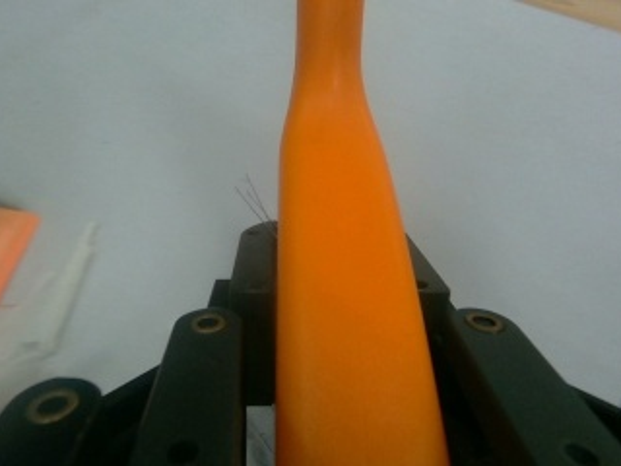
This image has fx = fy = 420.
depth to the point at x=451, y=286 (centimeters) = 14.5
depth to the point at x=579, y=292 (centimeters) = 14.4
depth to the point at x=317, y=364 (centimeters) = 6.7
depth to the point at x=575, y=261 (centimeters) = 15.0
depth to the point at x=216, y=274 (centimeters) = 14.8
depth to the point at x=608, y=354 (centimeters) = 13.3
